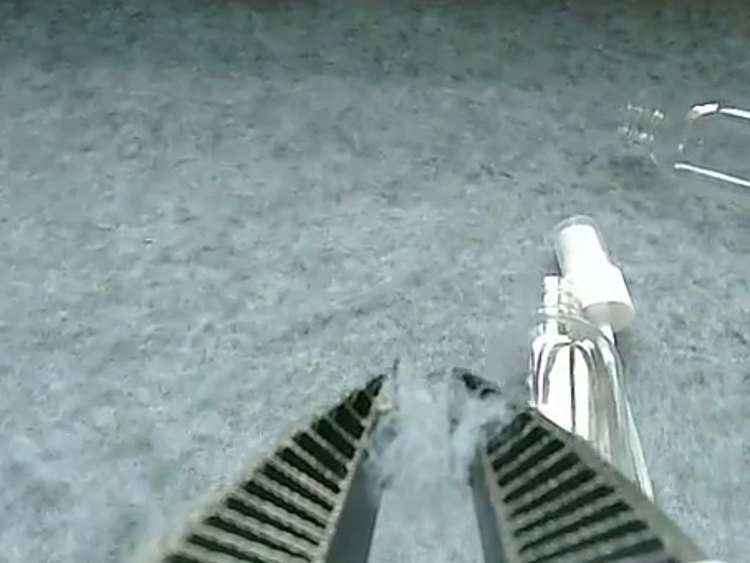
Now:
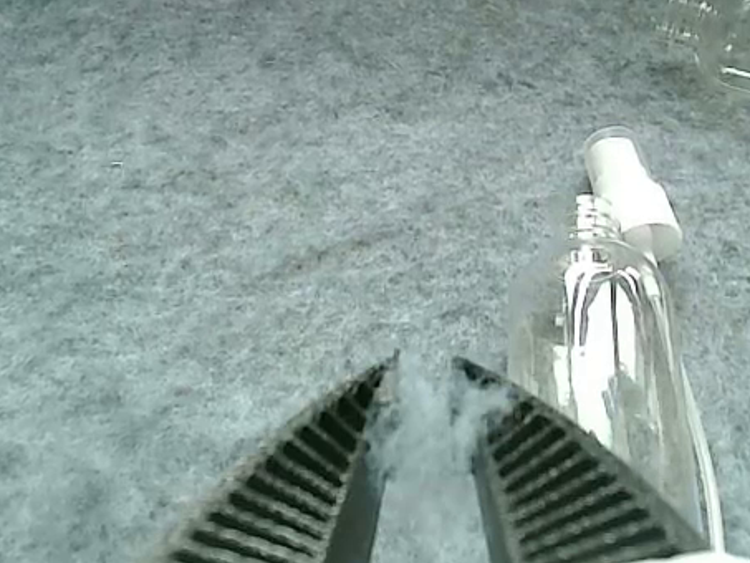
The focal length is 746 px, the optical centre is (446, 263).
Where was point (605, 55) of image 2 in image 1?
[573, 150]
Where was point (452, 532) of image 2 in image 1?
[433, 561]
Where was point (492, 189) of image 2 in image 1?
[473, 266]
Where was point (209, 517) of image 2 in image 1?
on the gripper
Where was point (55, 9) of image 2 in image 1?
[97, 102]
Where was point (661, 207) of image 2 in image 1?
[617, 287]
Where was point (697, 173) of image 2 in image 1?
[651, 255]
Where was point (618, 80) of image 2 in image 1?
[584, 172]
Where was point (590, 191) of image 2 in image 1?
[557, 271]
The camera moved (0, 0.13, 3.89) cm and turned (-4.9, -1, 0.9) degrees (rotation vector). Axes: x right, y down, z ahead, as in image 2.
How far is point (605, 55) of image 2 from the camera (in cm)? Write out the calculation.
Match in image 1: (573, 150)
Lens distortion: small
Corrected for the turn = (573, 150) rotated by (4.9, 1, -0.9) degrees = (586, 81)
Disparity in y = 81 - 55 = 26 px
Pixels from centre = 81 - 263 = -182 px
Depth = (focal length * move down - pixels from centre * move ahead) / disparity = (746 * 0.13 - (-182) * 3.89) / 26 = (96.98 - (-707.98)) / 26 = 804.96 / 26 = 31.0 cm
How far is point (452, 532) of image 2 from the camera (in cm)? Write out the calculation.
Match in image 1: (433, 561)
Lens distortion: small
Corrected for the turn = (433, 561) rotated by (4.9, 1, -0.9) degrees = (450, 489)
Disparity in y = 489 - 532 = -43 px
Pixels from centre = 489 - 263 = 226 px
Depth = (focal length * move down - pixels from centre * move ahead) / disparity = (746 * 0.13 - 226 * 3.89) / (-43) = (96.98 - 879.14) / (-43) = -782.16 / (-43) = 18.2 cm
